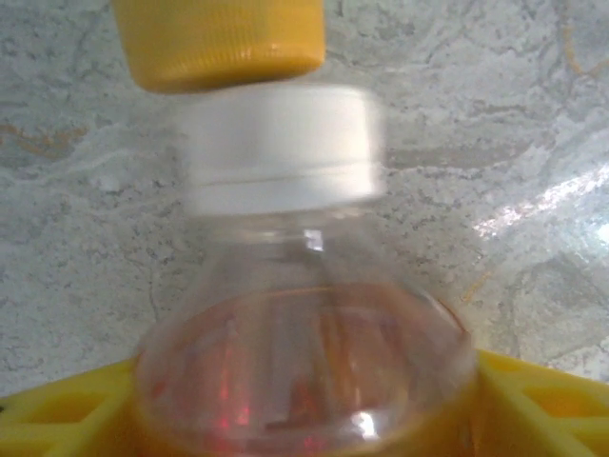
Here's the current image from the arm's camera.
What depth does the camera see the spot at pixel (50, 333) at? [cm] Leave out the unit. 10.2
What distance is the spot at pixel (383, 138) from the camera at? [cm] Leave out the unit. 8.4
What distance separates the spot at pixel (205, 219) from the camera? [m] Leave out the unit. 0.090
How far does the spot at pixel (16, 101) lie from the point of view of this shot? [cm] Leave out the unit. 8.6
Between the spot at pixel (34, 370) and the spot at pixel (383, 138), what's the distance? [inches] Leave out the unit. 4.5
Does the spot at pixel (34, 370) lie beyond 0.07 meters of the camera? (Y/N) Y
